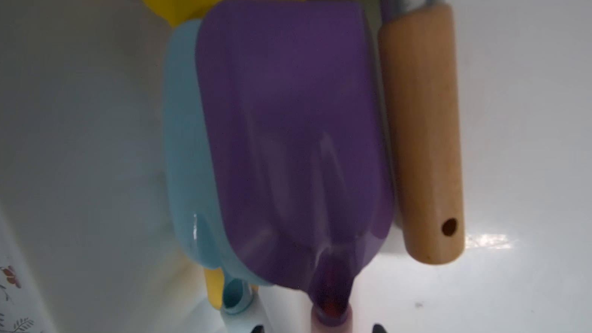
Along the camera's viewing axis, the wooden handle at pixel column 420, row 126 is 3 in out.
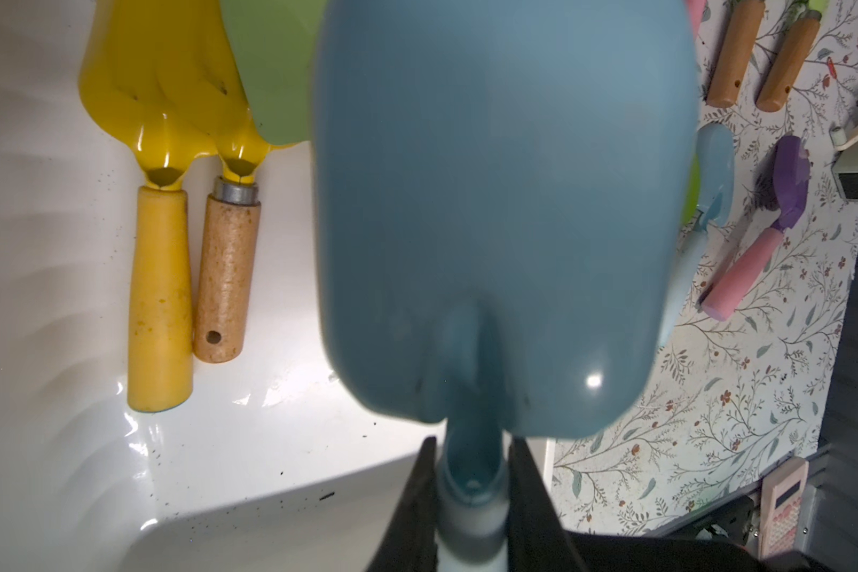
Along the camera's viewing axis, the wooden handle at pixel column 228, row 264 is 6 in out.
